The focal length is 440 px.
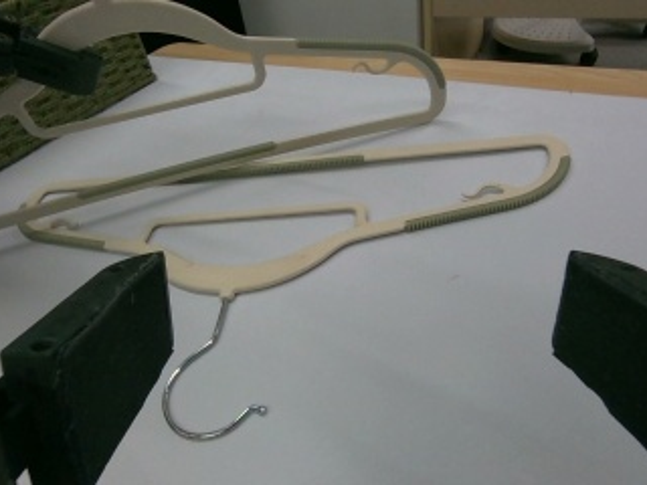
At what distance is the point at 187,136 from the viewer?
0.404 m

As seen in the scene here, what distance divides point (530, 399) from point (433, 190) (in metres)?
0.146

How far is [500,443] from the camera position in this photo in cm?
16.8

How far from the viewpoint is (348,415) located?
0.187 meters

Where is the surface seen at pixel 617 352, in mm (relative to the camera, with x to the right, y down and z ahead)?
(53, 20, 78)

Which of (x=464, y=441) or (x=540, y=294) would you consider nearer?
(x=464, y=441)

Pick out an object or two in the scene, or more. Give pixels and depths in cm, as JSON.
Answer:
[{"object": "metal hook", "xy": [168, 393], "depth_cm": 21.0}]

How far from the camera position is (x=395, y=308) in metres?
0.224

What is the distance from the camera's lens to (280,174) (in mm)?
331

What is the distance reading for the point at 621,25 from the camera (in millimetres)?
1730

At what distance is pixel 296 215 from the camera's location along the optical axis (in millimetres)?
293

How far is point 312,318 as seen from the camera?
228 millimetres

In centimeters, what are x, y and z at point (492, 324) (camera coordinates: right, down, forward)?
(8.0, 3.9, 20.7)

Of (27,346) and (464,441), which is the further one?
(464,441)

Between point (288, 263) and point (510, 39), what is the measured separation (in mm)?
1779

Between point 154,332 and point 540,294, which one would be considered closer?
point 154,332

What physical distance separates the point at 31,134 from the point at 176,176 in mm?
194

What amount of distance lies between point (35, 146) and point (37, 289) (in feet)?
0.722
